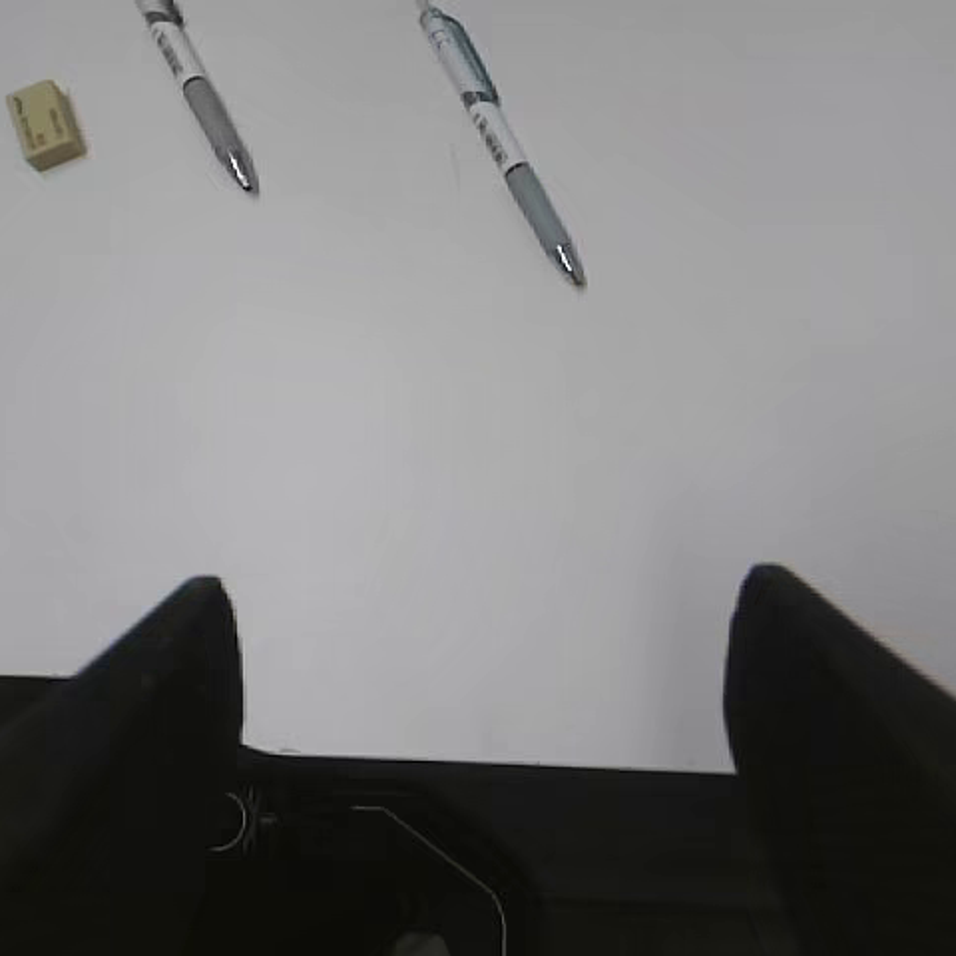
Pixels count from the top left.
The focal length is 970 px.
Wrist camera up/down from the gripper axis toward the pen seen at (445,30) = Up.
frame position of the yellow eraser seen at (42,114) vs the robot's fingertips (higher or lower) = Higher.
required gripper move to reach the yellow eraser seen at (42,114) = Left: 17.6 centimeters / up: 2.8 centimeters / forward: 33.1 centimeters.
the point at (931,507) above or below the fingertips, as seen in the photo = Above.
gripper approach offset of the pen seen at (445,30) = 34.5 centimeters.
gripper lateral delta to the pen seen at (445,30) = Left: 1.0 centimeters.
